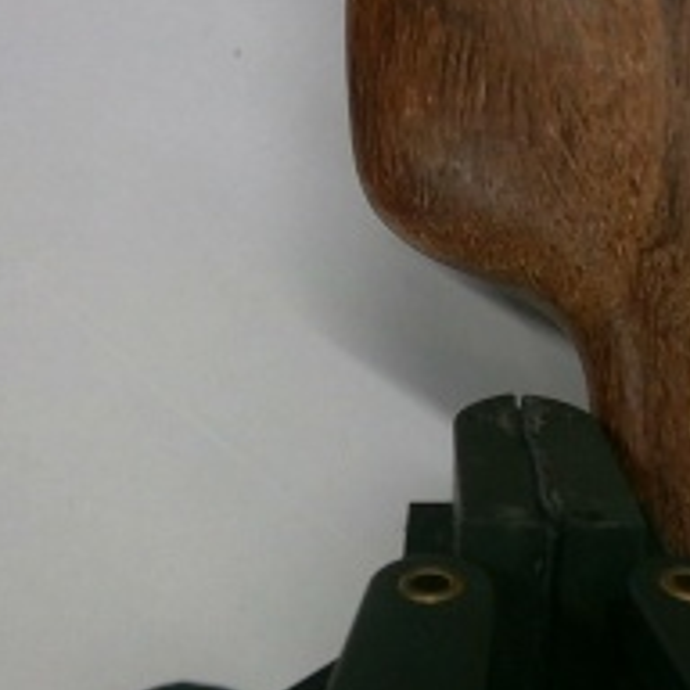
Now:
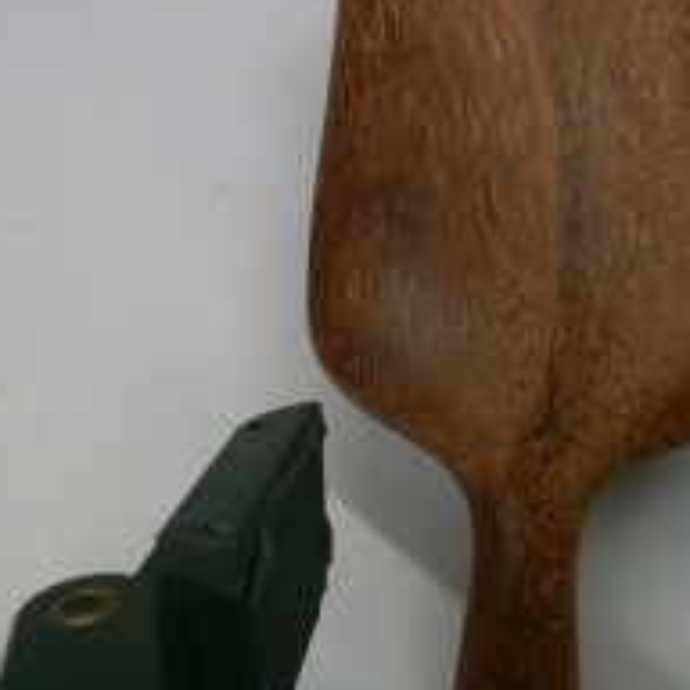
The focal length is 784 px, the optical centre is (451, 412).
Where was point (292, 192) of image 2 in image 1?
[320, 48]
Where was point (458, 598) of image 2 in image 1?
hidden
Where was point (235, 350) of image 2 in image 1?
[261, 218]
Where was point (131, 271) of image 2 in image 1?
[140, 140]
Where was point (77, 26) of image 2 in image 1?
out of view
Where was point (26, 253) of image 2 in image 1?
[24, 128]
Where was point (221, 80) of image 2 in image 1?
out of view
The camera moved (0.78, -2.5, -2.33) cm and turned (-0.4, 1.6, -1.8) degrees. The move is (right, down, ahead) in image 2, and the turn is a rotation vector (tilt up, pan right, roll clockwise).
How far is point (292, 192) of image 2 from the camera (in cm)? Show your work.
Match in image 1: (320, 48)
Lens distortion: small
With the camera's turn undone = (320, 48) rotated by (0.4, -1.6, 1.8) degrees = (309, 35)
Disparity in y = 35 - 192 = -157 px
Pixels from centre = 35 - 412 = -377 px
Depth = (focal length * move down - pixels from centre * move ahead) / disparity = (784 * (-2.5) - (-377) * (-2.33)) / (-157) = (-1960 - 878.41) / (-157) = -2838.41 / (-157) = 18.1 cm
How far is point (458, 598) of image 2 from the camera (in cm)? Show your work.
Match in image 1: hidden, so can't triangulate
Estimated depth ~ 14.7 cm
